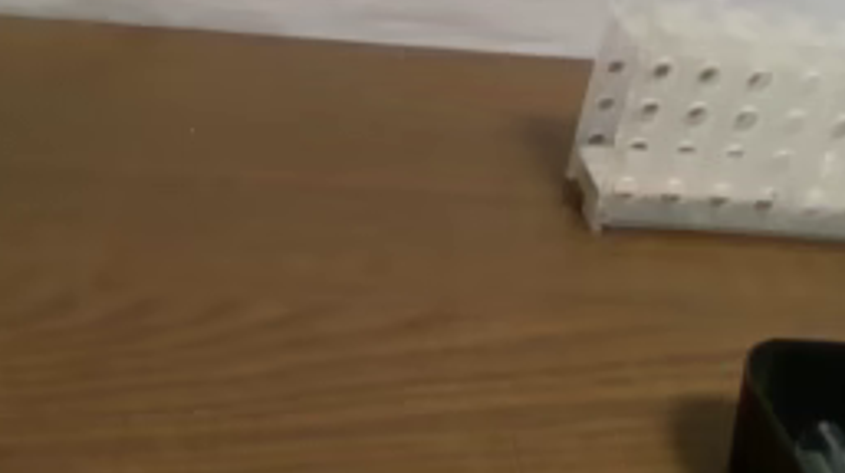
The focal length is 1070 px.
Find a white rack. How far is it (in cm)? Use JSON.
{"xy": [771, 126], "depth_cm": 46.2}
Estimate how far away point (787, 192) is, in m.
0.479
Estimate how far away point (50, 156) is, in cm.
49.2
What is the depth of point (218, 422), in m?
0.353
